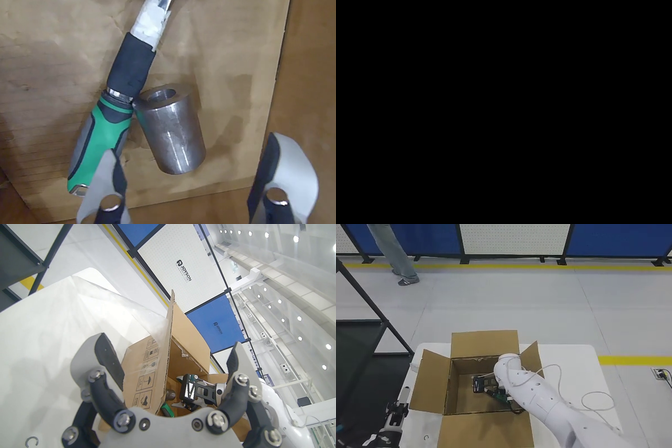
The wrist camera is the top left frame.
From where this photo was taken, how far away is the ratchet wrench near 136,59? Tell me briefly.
119 mm or so.

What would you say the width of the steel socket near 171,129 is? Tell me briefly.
It's about 36 mm across.

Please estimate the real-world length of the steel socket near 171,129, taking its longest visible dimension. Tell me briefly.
Approximately 61 mm.

